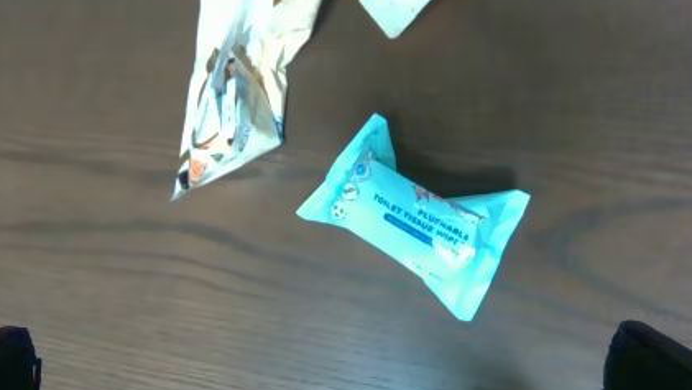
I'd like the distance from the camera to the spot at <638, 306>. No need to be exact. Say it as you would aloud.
thirty-four centimetres

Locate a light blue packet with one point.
<418, 216>

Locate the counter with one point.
<87, 351>

